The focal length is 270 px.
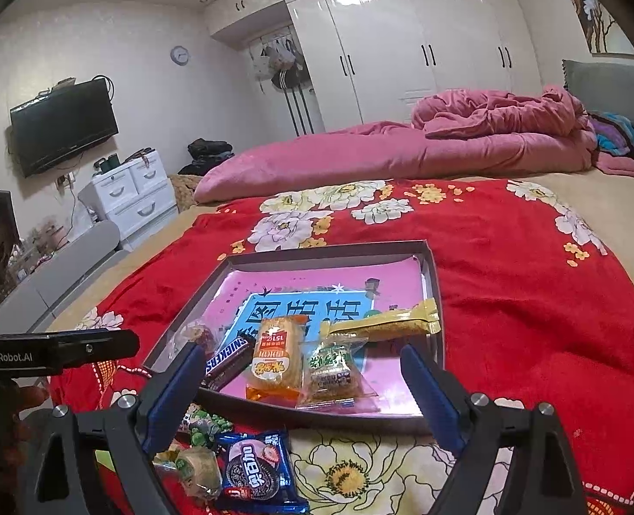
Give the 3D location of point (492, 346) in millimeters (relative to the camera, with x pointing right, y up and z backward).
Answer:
(162, -79, -195)

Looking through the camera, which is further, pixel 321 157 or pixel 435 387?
pixel 321 157

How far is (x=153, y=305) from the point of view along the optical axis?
0.40m

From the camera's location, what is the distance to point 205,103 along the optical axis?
7.374 feet

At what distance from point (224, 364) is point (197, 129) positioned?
261.0 centimetres

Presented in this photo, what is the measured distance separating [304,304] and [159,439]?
26.1 cm

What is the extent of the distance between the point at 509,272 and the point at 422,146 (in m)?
0.47

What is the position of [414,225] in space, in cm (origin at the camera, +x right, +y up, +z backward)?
(14.9, 4.9, -38.5)

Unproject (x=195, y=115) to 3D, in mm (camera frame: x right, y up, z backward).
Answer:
(-1168, 1416, -2151)

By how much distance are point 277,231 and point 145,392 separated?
1.462ft

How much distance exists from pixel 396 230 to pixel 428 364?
1.059 ft

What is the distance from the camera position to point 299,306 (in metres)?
0.31

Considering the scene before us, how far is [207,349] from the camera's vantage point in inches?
10.60

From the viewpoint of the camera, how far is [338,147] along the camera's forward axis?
2.360ft

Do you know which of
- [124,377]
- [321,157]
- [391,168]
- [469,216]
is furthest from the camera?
[321,157]

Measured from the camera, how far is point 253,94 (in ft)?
9.84

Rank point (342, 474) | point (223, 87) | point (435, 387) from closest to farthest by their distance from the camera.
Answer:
point (435, 387) < point (342, 474) < point (223, 87)

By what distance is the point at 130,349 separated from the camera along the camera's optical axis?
132 millimetres

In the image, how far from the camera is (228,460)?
0.15 metres

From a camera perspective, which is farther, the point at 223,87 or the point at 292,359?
the point at 223,87

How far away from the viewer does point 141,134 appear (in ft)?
5.34

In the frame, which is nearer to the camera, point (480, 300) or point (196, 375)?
point (196, 375)

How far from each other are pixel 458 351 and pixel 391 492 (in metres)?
0.14
